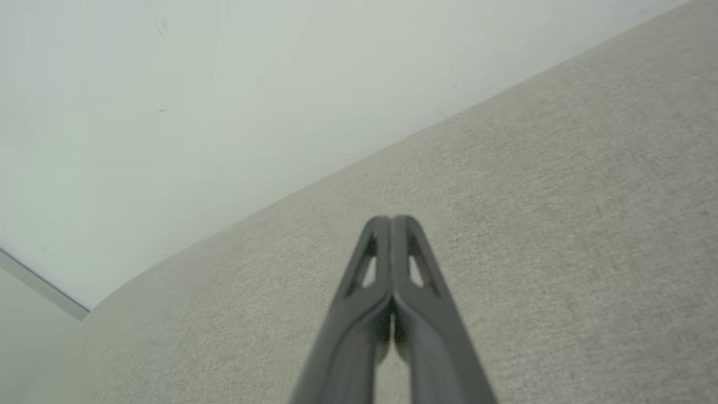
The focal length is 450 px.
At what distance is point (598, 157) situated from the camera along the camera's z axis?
0.917 ft

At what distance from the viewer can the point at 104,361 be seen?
509 mm

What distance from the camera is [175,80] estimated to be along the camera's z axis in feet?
2.274

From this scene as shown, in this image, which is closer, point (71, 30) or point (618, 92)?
point (618, 92)

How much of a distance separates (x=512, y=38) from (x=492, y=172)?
31.7 cm

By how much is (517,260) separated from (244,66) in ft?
1.742

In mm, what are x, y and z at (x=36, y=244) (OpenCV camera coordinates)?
(-700, 91, 1003)

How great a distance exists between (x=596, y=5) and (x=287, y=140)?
1.539 feet

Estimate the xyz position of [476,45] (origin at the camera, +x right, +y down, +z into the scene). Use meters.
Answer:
(0.155, -0.207, 0.582)

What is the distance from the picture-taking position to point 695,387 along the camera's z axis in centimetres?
16.5

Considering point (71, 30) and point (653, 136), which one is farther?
point (71, 30)

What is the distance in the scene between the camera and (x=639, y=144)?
26.7 cm

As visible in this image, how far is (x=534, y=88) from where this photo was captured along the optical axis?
1.351ft

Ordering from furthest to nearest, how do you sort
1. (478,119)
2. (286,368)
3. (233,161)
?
(233,161)
(478,119)
(286,368)

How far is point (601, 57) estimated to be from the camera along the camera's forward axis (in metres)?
0.383

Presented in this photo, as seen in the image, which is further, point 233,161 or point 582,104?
point 233,161

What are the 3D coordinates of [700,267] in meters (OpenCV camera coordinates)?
(0.157, 0.030, 0.193)

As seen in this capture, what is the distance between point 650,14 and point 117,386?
0.724m

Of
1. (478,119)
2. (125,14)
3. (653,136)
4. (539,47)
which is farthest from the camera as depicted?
(125,14)

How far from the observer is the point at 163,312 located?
0.508m

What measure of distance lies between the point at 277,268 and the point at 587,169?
27.8 centimetres

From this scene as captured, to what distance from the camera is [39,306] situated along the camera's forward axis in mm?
1053

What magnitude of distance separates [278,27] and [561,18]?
36.9cm
